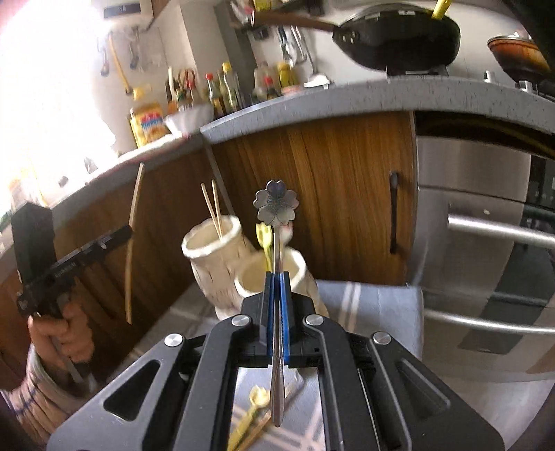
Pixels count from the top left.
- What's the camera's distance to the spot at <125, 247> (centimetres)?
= 39.6
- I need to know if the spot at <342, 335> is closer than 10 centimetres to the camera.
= Yes.
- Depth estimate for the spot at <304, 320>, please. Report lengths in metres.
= 0.079
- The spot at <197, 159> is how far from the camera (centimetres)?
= 51.4
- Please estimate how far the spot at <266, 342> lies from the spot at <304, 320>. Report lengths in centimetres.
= 1.7
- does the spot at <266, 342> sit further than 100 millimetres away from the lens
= No.
